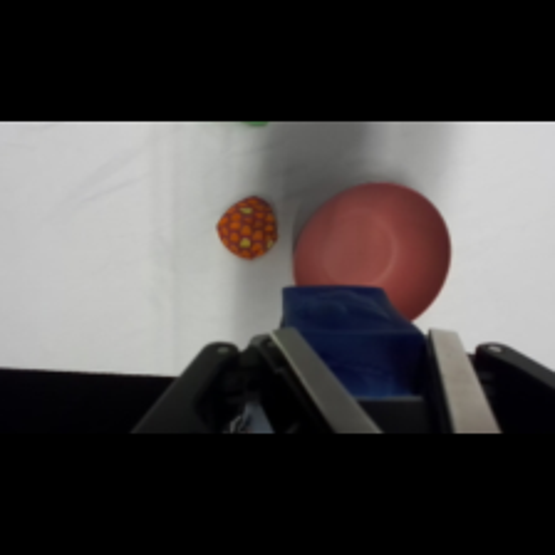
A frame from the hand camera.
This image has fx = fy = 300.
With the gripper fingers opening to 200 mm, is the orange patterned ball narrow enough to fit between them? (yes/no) Yes
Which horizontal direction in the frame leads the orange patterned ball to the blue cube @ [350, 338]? Right
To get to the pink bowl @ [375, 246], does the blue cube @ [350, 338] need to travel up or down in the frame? Up
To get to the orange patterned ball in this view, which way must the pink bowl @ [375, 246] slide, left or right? Left
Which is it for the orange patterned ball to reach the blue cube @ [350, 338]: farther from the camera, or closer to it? Closer
